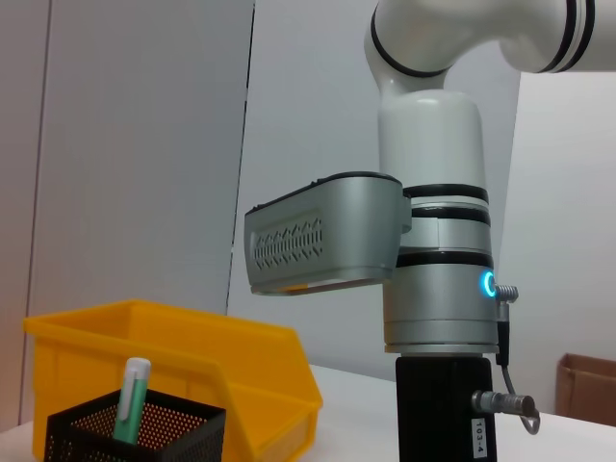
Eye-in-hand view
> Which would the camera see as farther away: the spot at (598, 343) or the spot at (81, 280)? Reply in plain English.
I'd go with the spot at (598, 343).
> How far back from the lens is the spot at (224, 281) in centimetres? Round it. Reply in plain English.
About 92 cm from the camera.
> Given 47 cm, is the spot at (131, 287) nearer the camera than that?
No.
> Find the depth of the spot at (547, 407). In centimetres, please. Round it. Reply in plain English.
I'd say 254 cm.
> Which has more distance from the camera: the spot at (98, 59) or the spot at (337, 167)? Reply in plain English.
That would be the spot at (337, 167).
